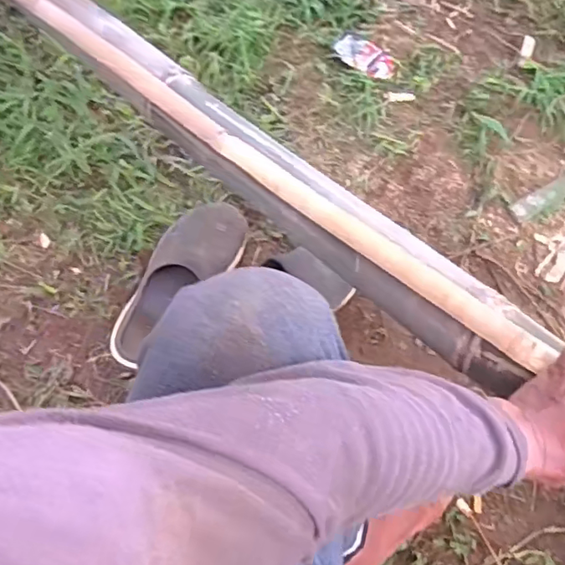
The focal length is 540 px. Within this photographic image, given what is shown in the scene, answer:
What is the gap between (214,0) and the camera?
3.790ft

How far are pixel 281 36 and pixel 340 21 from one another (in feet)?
0.415

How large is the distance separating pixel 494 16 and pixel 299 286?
1016mm

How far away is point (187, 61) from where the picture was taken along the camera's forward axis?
1074 millimetres

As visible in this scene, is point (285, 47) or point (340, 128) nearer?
point (340, 128)

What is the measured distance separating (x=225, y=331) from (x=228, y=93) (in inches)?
32.98

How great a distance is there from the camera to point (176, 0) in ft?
3.775

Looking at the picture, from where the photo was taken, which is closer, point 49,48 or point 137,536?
point 137,536

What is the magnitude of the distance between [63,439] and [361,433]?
0.136 m

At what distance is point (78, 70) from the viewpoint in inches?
42.78

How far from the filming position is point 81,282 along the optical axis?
860 mm

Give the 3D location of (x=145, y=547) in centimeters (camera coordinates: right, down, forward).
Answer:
(-3.8, 7.5, 15.3)

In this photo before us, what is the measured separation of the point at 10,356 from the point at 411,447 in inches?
28.11

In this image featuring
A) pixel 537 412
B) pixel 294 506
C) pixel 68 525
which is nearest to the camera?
pixel 68 525

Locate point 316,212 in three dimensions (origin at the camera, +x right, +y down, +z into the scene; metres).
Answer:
(0.038, -0.077, 0.592)

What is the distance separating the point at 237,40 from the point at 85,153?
0.354m

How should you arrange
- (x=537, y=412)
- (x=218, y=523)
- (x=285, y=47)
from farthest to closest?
(x=285, y=47)
(x=537, y=412)
(x=218, y=523)

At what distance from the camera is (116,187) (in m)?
0.946

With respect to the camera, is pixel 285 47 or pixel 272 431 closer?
pixel 272 431

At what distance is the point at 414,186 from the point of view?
2.950 ft

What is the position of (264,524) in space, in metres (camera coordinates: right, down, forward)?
(-0.006, 0.086, 0.191)

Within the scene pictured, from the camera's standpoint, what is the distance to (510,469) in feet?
1.181

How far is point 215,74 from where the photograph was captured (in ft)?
3.523
